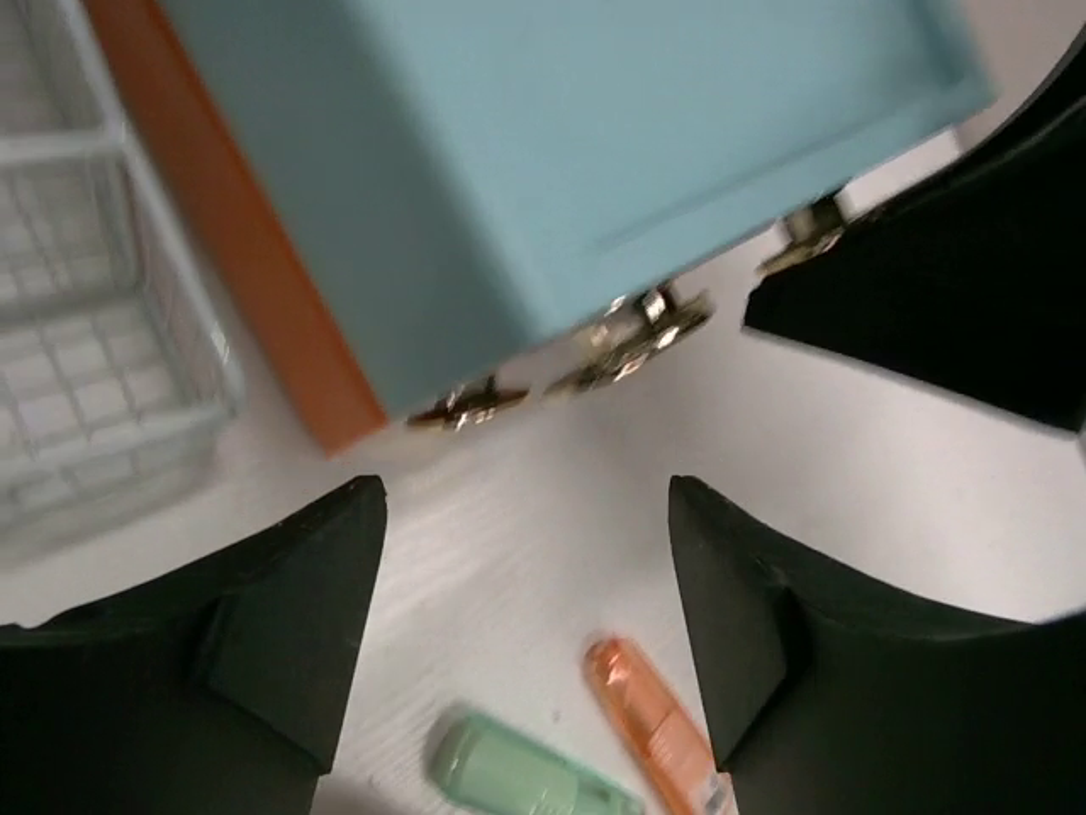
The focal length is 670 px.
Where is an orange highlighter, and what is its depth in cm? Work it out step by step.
Pixel: (654, 722)
Endpoints: (625, 744), (685, 706)
Span in pixels = sqrt((685 - 625)^2 + (744 - 706)^2) = 71 px
Physical span ≈ 2.7 cm
Depth = focal length * physical span / span in pixels = 670 * 2.7 / 71 = 25.5 cm
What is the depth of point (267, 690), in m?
0.089
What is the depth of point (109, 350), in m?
0.192
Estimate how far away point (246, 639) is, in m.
0.083
